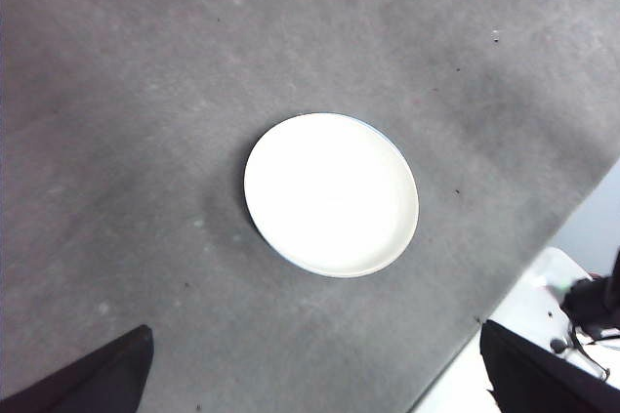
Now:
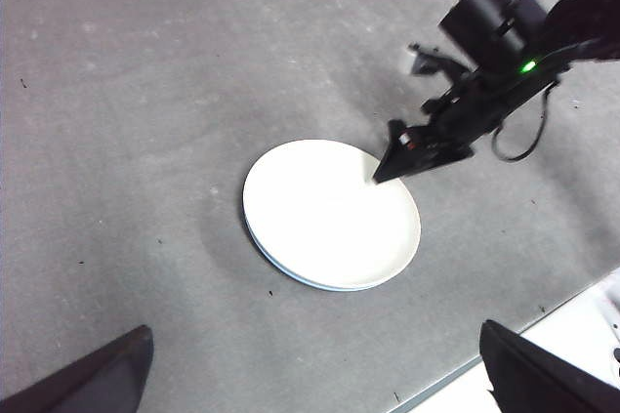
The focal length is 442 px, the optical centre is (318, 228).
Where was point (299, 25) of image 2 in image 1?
[148, 28]
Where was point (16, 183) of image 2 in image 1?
out of view
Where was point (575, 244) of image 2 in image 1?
[505, 230]
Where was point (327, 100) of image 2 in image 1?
[207, 132]
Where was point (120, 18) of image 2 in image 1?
out of view
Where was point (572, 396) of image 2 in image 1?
on the gripper
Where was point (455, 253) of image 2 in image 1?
[383, 287]
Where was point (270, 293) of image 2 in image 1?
[197, 410]
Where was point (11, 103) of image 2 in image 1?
out of view
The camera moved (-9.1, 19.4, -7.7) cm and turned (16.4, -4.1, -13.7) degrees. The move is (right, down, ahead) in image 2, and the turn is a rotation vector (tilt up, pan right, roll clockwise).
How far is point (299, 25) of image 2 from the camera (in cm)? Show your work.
In image 1: (148, 28)
Lens distortion: small
Corrected for the turn = (148, 28) rotated by (-16.4, 4.1, 13.7) degrees = (229, 141)
Parallax in y = 141 − 25 = 116 px
Pixels from centre = 141 − 228 = -87 px
Depth = (focal length × move down − pixels from centre × move ahead) ÷ parallax = (442 × 19.4 − (-87) × (-7.7)) ÷ 116 = (8574.8 − 669.9) ÷ 116 = 7904.9 ÷ 116 = 68.1 cm
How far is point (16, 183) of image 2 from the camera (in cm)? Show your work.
In image 1: out of view, so can't triangulate
Depth by eye ≈ 44.3 cm
